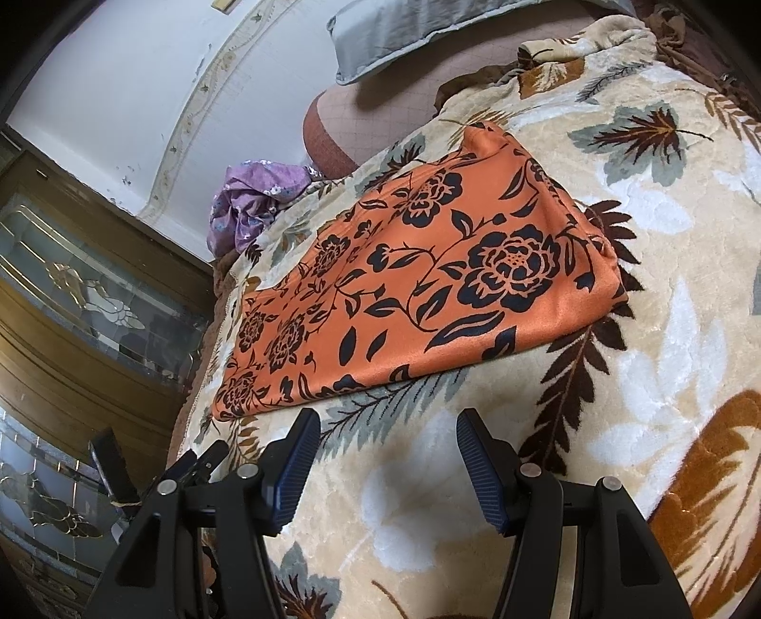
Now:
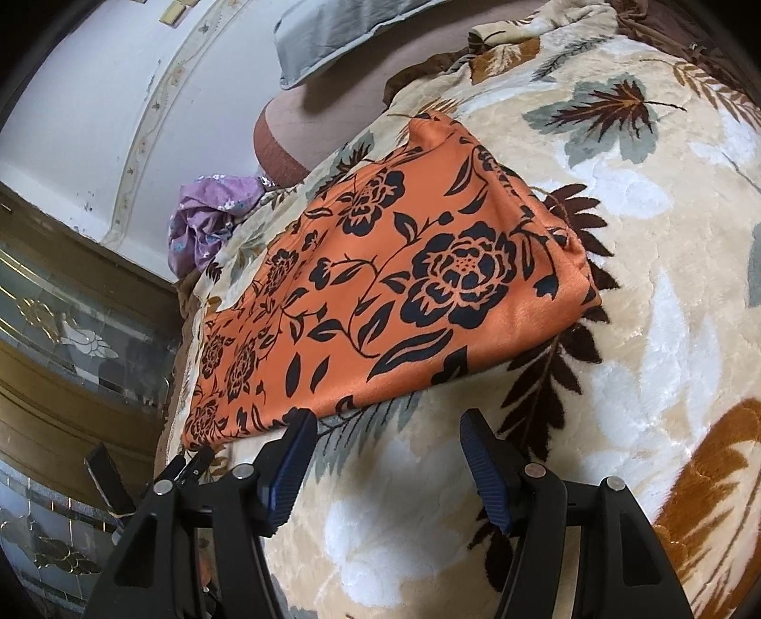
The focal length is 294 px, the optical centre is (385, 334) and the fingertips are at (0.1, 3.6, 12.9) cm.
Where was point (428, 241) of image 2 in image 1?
[483, 237]
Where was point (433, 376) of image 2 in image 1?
[484, 351]
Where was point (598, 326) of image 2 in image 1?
[624, 320]
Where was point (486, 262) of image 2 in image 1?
[534, 259]
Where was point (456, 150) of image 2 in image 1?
[510, 160]
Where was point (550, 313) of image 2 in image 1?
[586, 303]
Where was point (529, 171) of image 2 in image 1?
[572, 185]
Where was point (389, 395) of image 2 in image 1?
[443, 366]
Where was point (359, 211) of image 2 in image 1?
[419, 205]
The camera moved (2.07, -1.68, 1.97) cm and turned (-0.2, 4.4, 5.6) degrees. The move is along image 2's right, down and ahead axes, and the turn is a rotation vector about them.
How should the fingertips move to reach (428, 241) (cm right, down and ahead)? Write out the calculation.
Same point in image 1: (483, 237)
Lens distortion: too large to triangulate
Depth by eye ≈ 17.7 cm
Right of the camera ≈ 2.7 cm
Down from the camera ≈ -5.9 cm
From the fingertips = (right, down, depth) − fingertips = (2.7, -5.9, 17.7) − (0.1, 3.6, 12.9) = (2.6, -9.5, 4.8) cm
Is that point where the fingertips would close? no
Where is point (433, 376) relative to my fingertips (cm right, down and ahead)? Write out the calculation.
Same point in image 1: (484, 351)
Lens distortion: small
With the camera's turn undone = (484, 351) rotated by (0.2, -4.4, -5.6) degrees = (461, 341)
Parallax in y = 341 − 376 = -35 px
Pixels from centre = 341 − 334 = 7 px
Depth = (focal length × move down − pixels from centre × move ahead) / parallax = (294 × (-1.68) − 7 × 1.97) / (-35) = (-493.92 − 13.79) / (-35) = -507.71 / (-35) = 14.5 cm
Right of the camera = (x − centre x) × depth / focal length = (433 − 385) × 14.5 / 294 = 2.4 cm
Down from the camera = (y − centre y) × depth / focal length = (376 − 334) × 14.5 / 294 = 2.1 cm
From the fingertips = (right, down, depth) − fingertips = (2.4, 2.1, 14.5) − (0.1, 3.6, 12.9) = (2.3, -1.5, 1.6) cm
Is that point where the fingertips would close? no
